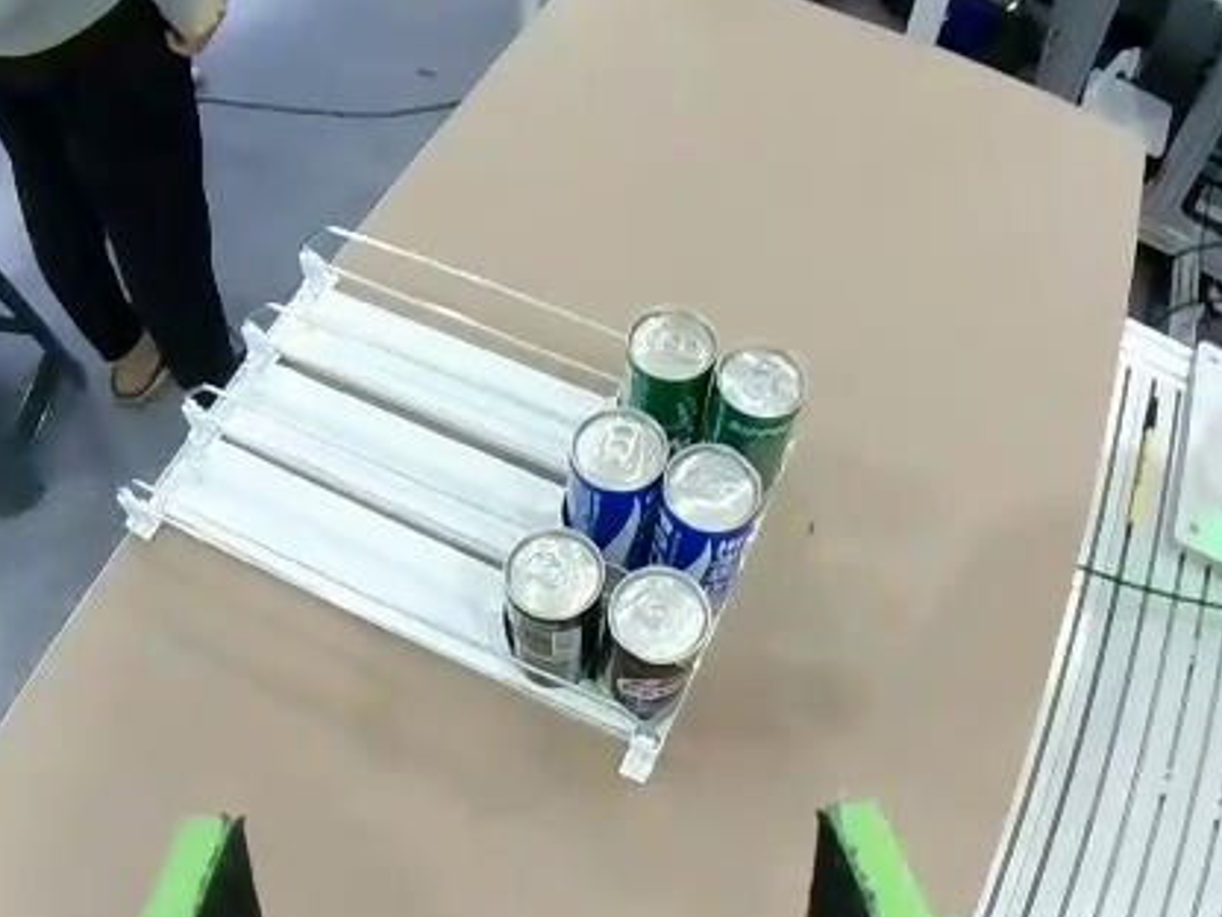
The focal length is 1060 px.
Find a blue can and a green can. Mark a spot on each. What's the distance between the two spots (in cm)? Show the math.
Blue can: pixel (621, 448), depth ≈ 54.9 cm
Green can: pixel (756, 401), depth ≈ 56.3 cm
Difference across the image ≈ 8.0 cm
Depth difference = 56.3 - 54.9 = 1.4 cm
Total distance = √(difference across the image² + depth difference²) = √(8.0² + 1.4²) = 8.1 cm
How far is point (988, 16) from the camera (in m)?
2.258
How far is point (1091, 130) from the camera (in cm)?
88.6
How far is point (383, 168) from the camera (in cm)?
208.0
